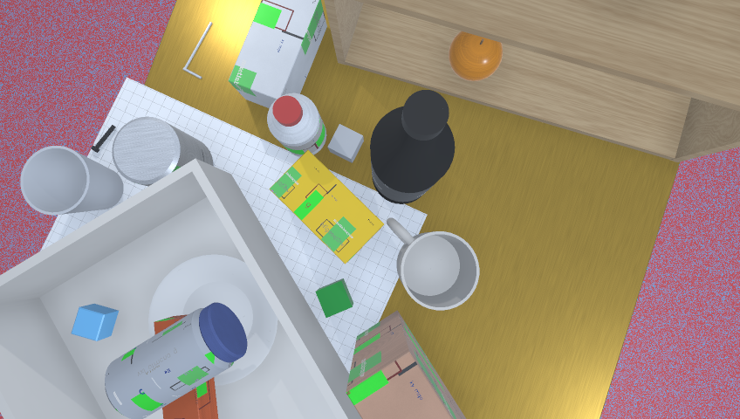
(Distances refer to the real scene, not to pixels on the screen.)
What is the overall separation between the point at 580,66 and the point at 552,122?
81 millimetres

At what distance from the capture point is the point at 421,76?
600 millimetres

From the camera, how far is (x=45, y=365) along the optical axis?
1.791 ft

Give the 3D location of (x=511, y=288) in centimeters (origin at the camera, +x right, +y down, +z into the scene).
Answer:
(18.0, 10.0, 59.3)

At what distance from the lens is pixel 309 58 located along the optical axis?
1.942 ft

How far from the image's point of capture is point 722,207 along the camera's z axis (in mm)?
1311

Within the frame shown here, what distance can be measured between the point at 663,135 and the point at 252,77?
51.4 centimetres

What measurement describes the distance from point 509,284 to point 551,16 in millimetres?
320

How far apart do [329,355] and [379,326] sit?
6.8 cm

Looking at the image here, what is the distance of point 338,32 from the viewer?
1.700 ft

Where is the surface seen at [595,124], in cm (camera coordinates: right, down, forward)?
(28.7, -10.8, 59.3)

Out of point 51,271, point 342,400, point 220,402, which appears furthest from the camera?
point 220,402

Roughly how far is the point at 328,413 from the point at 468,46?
1.563 ft

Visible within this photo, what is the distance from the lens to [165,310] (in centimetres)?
58.0

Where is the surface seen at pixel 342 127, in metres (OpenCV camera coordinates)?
(-0.034, -0.101, 0.575)

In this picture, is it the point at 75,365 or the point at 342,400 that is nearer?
the point at 342,400

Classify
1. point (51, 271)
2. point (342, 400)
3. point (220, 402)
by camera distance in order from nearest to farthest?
point (342, 400) < point (51, 271) < point (220, 402)

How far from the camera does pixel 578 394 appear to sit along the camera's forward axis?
584 millimetres

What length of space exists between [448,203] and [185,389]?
0.371m

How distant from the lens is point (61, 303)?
1.956 ft

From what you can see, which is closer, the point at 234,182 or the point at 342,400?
the point at 342,400

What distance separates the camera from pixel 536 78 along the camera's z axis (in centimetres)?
59.8
